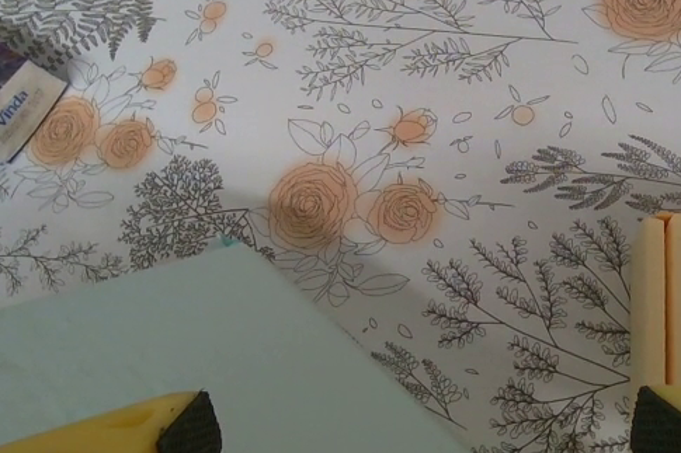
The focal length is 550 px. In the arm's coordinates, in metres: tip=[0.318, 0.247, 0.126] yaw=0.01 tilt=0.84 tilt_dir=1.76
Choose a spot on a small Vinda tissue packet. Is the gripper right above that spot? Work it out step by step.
Small Vinda tissue packet: at (11, 93)
Where the gripper would land: (488, 420)
Gap right in the image ≈ -0.218 m
Gap up in the image ≈ 0.152 m
Image right, in the arm's axes = (cos(yaw), sin(yaw)) = (cos(0.01), sin(0.01)) = (1.000, 0.010)
Image up, in the arm's axes = (-sin(yaw), cos(yaw)) = (-0.010, 1.000)
Move = gap right × image right + gap up × image up = -0.218 × (1.000, 0.010) + 0.152 × (-0.010, 1.000) = (-0.220, 0.150) m
New position = tip + move = (0.318, 0.247) + (-0.220, 0.150) = (0.098, 0.397) m
Length of the move = √((-0.220)² + 0.150²) = 0.266 m
Lined up (within 0.02 m)? 0.266 ≥ 0.02, so no
